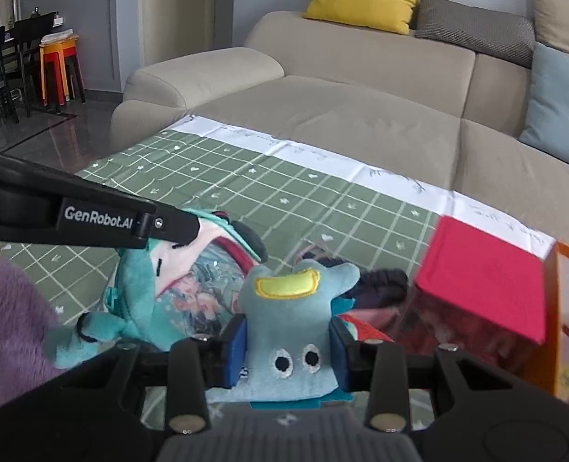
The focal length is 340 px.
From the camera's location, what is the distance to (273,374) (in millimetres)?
117

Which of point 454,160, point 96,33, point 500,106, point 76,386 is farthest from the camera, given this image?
point 96,33

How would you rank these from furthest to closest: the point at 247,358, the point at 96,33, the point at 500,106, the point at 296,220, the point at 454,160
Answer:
the point at 96,33
the point at 500,106
the point at 454,160
the point at 296,220
the point at 247,358

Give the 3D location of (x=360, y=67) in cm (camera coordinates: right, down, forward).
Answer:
(28.5, -62.8, 118.1)

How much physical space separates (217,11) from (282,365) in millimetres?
3205

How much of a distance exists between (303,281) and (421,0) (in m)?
1.443

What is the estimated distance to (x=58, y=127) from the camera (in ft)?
6.295

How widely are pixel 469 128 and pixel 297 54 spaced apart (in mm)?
756

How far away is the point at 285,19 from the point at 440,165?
1009 mm

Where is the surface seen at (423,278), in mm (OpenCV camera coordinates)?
(103, 35, 238)

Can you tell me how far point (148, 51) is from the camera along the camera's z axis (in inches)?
86.90

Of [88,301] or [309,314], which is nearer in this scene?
[309,314]

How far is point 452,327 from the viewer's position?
0.796ft

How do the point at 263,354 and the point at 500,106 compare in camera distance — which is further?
the point at 500,106

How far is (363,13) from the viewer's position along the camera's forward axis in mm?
1102

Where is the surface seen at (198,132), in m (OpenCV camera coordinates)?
(-0.190, -0.217, 0.718)

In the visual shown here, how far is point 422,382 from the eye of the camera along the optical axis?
80mm

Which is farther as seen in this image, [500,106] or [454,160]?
[500,106]

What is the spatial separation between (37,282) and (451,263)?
0.456 metres

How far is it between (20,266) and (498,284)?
545mm

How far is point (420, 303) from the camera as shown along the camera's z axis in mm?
246

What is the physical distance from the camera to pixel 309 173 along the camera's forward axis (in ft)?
1.951

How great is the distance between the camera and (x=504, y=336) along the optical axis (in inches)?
8.83
